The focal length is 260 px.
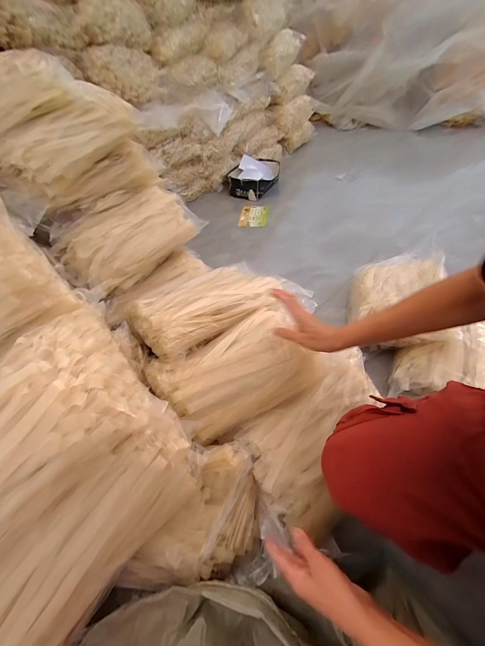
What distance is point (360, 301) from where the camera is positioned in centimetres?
78.4

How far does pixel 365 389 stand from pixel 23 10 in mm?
1496

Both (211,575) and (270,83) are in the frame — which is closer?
(211,575)

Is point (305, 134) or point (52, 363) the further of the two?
point (305, 134)

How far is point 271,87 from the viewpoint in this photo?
1600 mm

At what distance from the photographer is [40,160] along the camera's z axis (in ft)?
2.082

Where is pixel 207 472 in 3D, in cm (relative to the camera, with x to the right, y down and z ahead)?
(-6.3, 27.3, 48.1)

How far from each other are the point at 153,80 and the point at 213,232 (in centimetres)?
73.9

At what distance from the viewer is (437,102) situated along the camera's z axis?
169.2 cm

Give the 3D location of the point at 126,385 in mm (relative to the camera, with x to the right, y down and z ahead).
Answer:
(-161, 86, 367)

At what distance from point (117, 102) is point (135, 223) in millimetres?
331

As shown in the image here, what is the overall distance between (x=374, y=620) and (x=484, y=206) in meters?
1.537

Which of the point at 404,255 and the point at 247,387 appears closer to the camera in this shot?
the point at 247,387

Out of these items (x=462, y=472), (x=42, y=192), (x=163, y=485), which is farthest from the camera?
(x=42, y=192)

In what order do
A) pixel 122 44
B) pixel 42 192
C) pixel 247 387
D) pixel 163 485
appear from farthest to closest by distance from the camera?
pixel 122 44, pixel 42 192, pixel 247 387, pixel 163 485

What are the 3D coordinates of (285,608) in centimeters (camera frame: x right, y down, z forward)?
(6.7, 44.4, 41.1)

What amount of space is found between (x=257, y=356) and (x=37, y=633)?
0.499 meters

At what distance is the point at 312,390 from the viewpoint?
0.565 m

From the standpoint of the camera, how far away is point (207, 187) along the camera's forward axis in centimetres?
149.7

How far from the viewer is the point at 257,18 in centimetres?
154.2

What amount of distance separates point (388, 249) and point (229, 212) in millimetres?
857

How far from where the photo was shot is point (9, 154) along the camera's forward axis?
62.1 centimetres

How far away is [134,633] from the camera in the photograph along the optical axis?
1.356 ft
